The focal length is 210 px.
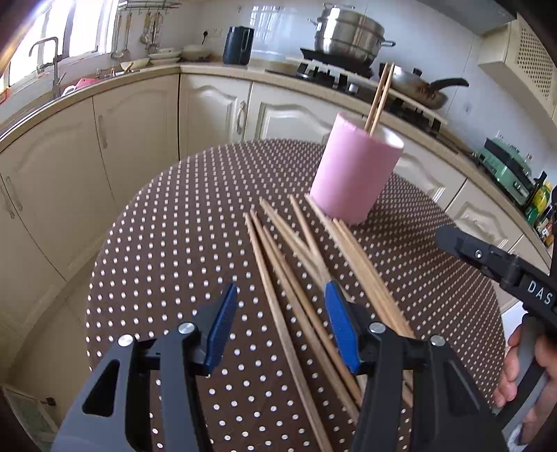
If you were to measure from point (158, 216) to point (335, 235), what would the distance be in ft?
0.619

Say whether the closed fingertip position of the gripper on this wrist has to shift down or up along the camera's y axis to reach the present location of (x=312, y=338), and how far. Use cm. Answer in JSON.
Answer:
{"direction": "down", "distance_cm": 4.5}

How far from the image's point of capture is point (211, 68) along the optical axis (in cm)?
62.8

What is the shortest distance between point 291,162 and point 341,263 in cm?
19.1

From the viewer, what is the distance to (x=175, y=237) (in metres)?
0.185

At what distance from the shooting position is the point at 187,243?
0.183 meters

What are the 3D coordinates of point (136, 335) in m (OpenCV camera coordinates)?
(-0.104, 0.075, 0.117)

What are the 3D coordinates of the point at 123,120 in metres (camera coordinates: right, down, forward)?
(-0.614, -0.440, 0.583)

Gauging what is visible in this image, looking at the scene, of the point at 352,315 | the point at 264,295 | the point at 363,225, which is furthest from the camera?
the point at 363,225

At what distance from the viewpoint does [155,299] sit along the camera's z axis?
0.141 meters

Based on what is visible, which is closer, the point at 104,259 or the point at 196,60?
the point at 104,259

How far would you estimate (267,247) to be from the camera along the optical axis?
0.642 feet

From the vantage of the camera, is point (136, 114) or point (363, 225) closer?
point (363, 225)

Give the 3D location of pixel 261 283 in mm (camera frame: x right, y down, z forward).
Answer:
(-16, 42, 174)

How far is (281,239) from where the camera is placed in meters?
0.211

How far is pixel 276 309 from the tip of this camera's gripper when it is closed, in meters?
0.035

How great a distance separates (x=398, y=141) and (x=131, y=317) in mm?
309

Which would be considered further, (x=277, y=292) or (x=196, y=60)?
(x=196, y=60)

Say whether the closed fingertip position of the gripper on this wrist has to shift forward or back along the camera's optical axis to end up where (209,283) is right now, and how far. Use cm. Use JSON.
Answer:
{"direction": "forward", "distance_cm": 3.2}

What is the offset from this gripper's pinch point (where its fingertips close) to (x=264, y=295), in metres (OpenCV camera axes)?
(-0.012, 0.016, 0.036)

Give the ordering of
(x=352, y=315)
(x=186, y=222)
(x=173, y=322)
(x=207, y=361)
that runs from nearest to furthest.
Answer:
1. (x=207, y=361)
2. (x=352, y=315)
3. (x=173, y=322)
4. (x=186, y=222)

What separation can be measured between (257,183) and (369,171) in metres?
0.138

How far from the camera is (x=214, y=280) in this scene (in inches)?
6.51

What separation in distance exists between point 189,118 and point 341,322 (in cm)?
104.8

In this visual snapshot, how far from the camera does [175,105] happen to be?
0.790 metres

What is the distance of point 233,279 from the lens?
0.172 meters
